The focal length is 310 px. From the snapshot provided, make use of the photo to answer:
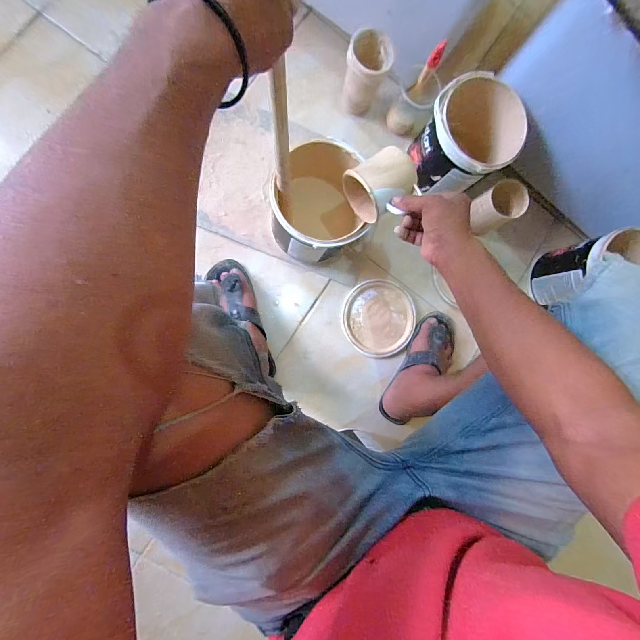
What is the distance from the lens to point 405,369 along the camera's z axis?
2.159ft

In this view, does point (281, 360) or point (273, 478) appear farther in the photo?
point (281, 360)

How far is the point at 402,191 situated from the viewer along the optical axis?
1.535ft

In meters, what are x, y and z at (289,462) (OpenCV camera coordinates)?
(-0.025, 0.118, 0.257)

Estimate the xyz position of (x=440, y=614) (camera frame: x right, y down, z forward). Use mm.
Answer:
(78, 191, 201)

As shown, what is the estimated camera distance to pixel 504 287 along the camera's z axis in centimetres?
35.7

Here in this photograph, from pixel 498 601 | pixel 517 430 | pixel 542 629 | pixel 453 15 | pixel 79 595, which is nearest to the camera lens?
pixel 79 595

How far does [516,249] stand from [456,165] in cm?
36.8

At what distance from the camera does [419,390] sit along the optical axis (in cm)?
60.6

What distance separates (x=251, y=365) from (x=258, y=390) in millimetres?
22

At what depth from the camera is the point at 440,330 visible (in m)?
0.72

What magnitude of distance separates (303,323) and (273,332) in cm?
7.0

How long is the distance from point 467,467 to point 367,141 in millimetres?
700

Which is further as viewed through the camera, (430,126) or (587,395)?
(430,126)

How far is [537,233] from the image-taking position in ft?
2.63

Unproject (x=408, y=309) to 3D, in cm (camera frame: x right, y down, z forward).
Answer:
(21.1, -2.5, 73.4)

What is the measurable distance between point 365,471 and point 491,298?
24.8 cm

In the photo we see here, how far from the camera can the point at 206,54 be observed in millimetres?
178

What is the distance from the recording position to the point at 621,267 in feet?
1.26

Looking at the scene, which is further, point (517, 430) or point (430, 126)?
point (430, 126)

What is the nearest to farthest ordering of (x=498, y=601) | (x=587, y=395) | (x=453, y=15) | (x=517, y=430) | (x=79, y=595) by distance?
(x=79, y=595) < (x=498, y=601) < (x=587, y=395) < (x=517, y=430) < (x=453, y=15)

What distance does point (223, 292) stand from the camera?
0.63 metres

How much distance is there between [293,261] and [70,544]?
2.072 feet
